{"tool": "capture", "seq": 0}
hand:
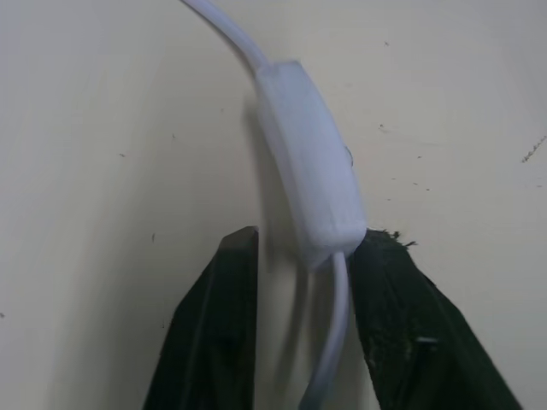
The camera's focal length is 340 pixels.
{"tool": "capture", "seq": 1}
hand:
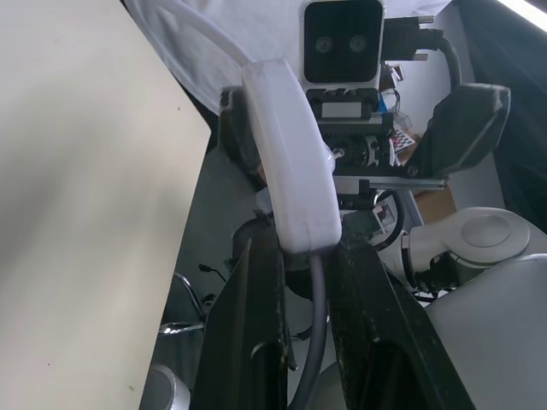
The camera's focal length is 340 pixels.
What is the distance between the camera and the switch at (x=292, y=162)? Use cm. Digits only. 7.9
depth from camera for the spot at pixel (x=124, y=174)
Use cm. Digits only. 33.7
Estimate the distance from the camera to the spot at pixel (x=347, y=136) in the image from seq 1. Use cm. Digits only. 18.3
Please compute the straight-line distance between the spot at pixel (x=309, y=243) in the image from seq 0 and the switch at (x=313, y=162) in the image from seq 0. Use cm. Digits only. 2.0
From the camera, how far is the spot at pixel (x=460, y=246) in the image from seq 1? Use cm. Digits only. 31.7
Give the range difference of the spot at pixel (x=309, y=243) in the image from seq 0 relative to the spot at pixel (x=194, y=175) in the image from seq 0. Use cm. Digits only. -2.7
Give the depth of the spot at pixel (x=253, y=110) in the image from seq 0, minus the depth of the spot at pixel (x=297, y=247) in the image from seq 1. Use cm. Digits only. 3.9
